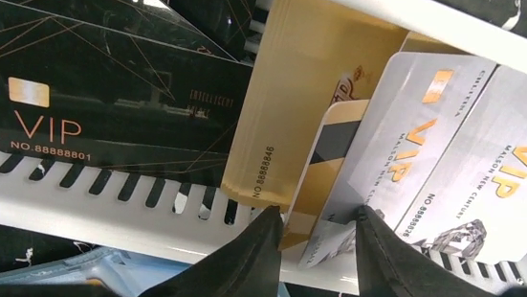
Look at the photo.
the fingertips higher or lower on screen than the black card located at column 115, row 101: lower
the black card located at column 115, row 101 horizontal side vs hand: left
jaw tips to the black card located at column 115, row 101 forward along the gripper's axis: 2.2 cm
